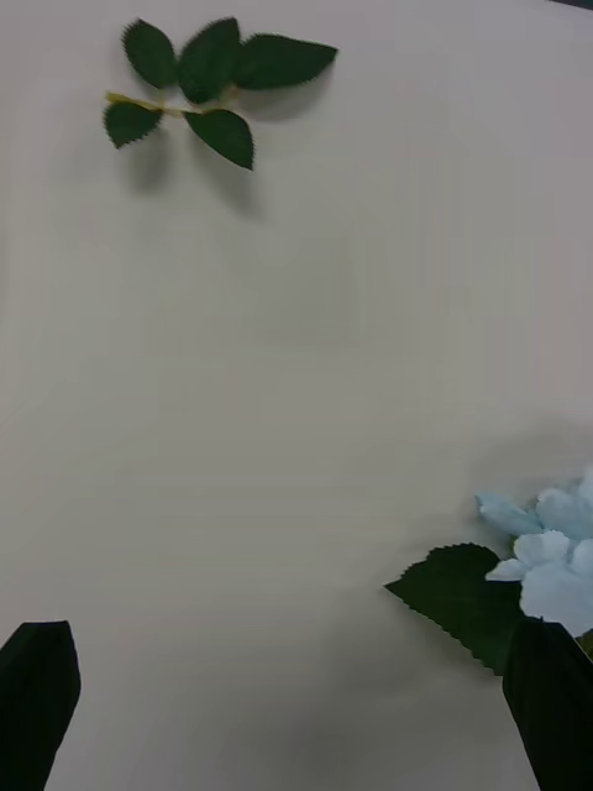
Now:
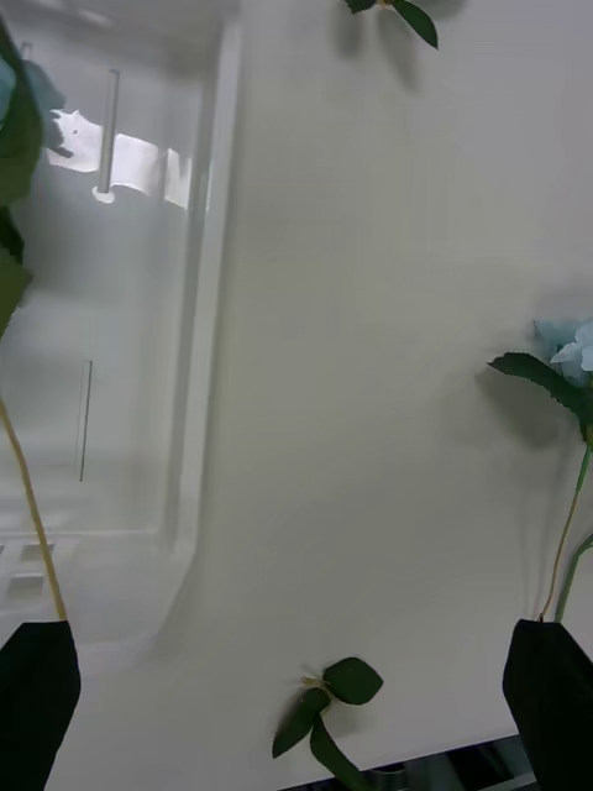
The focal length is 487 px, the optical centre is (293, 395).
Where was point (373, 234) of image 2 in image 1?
[201, 417]
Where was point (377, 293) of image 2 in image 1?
[213, 499]
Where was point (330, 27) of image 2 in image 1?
[119, 158]
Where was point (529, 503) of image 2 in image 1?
[498, 766]
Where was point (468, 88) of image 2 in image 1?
[338, 194]
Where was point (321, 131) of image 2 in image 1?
[112, 293]
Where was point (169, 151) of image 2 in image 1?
out of view
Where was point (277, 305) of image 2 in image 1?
[56, 541]
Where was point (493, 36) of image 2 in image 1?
[371, 121]
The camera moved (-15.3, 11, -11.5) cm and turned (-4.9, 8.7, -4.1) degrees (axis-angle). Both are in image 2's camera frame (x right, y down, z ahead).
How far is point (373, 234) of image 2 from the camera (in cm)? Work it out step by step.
Same point in image 1: (201, 417)
Lens distortion: small
Without the rotation = (201, 417) rotated by (4.9, -8.7, 4.1) degrees = (122, 366)
Disparity in x = 122 - 373 = -251 px
Pixels from centre = 122 - 293 = -171 px
Depth = (focal length * move right - pixels from centre * move ahead) / disparity = (487 * (-15.3) - (-171) * (-11.5)) / (-251) = (-7451.1 - 1966.5) / (-251) = -9417.6 / (-251) = 37.5 cm
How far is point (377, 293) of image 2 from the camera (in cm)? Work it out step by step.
Same point in image 1: (213, 499)
Lens distortion: small
Without the rotation = (213, 499) rotated by (4.9, -8.7, 4.1) degrees = (130, 450)
Disparity in x = 130 - 377 = -247 px
Pixels from centre = 130 - 293 = -163 px
Depth = (focal length * move right - pixels from centre * move ahead) / disparity = (487 * (-15.3) - (-163) * (-11.5)) / (-247) = (-7451.1 - 1874.5) / (-247) = -9325.6 / (-247) = 37.8 cm
